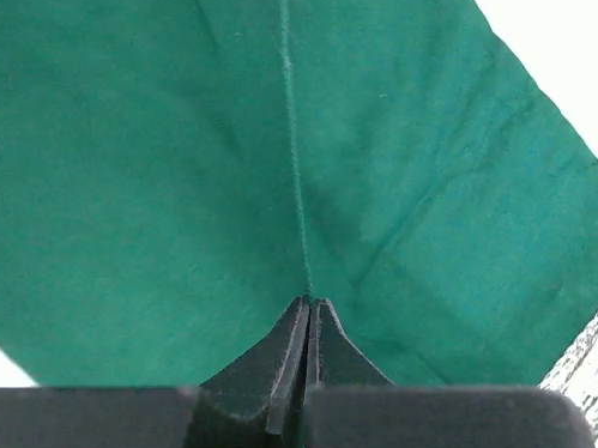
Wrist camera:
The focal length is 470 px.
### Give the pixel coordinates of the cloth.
<187, 135>

